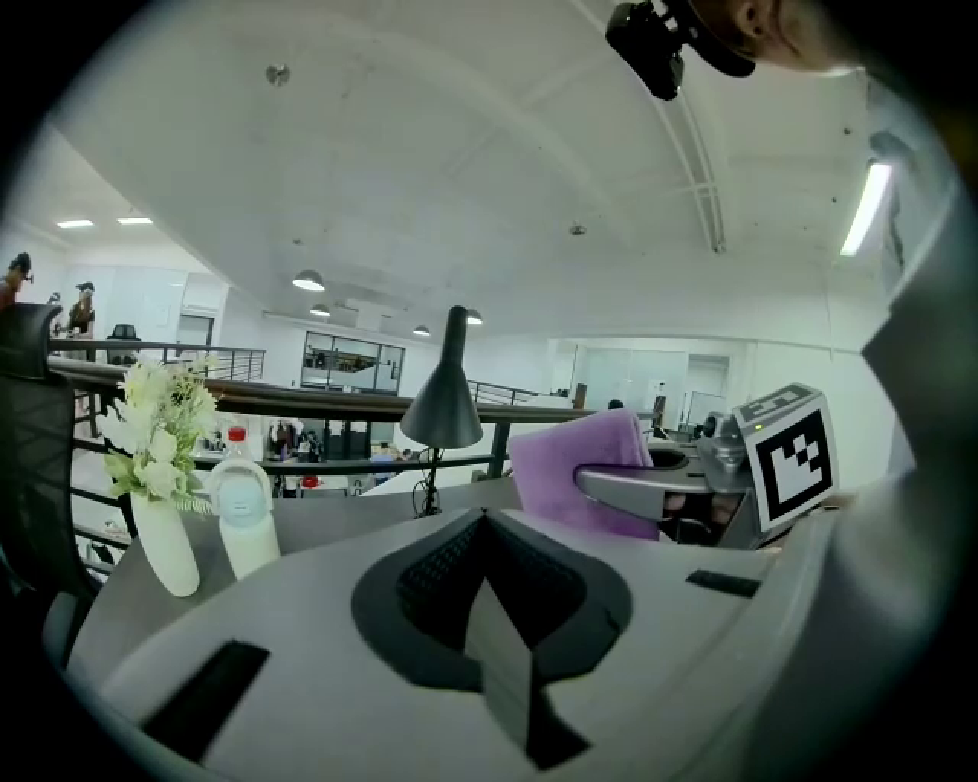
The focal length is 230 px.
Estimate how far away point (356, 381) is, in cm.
659.2
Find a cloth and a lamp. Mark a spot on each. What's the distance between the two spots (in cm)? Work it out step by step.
Cloth: at (553, 457), depth ~ 20.5 cm
Lamp: at (445, 400), depth ~ 37.9 cm
Gap across the image ~ 13.9 cm
Depth gap = 37.9 - 20.5 = 17.4 cm
Total distance = sqrt(gap across the image**2 + depth gap**2) = sqrt(13.9**2 + 17.4**2) = 22.3 cm
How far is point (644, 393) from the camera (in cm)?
455.6
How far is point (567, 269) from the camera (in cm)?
408.4
